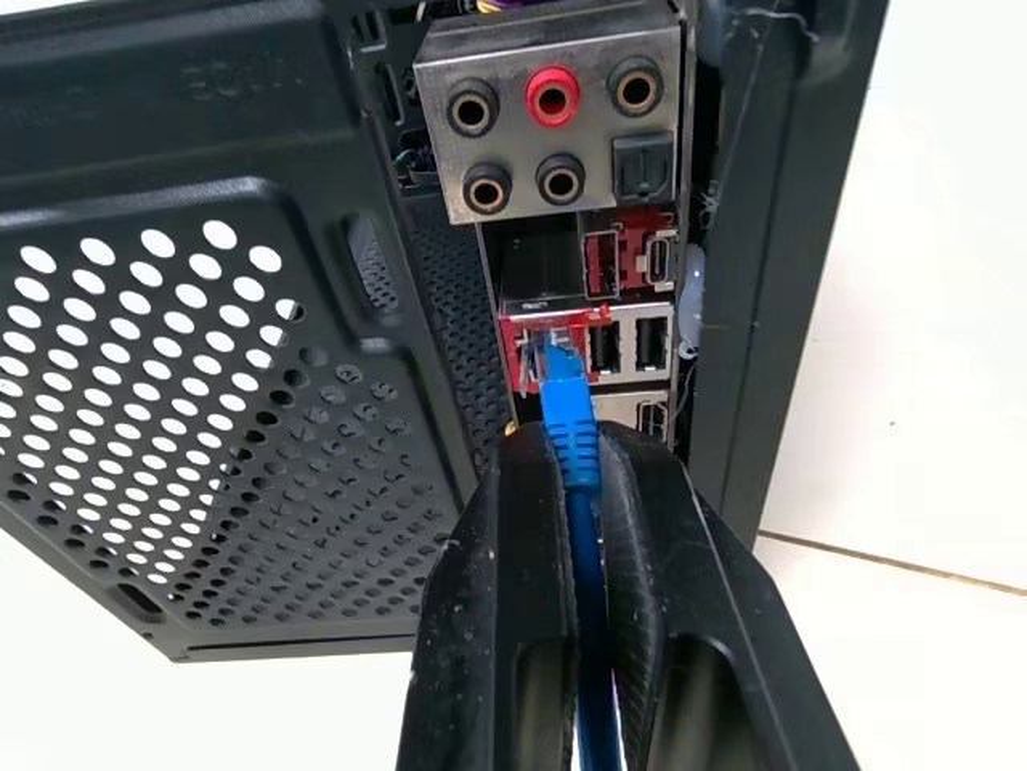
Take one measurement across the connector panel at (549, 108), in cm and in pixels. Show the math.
Actual size ≈ 3.8 cm
Opposite edges: (425, 122), (686, 93)
Size in pixels = √((686 − 425)² + (122 − 93)²) = 263 px
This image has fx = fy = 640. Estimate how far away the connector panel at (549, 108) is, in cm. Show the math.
Distance from the camera = focal length × actual size ÷ size in pixels = 640 × 3.8 ÷ 263 = 9.2 cm
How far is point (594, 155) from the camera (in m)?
0.096
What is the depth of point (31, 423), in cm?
12.9
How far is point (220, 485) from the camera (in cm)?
14.6
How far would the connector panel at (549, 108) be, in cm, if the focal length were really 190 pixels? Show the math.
Distance from the camera = focal length × actual size ÷ size in pixels = 190 × 3.8 ÷ 263 = 2.7 cm
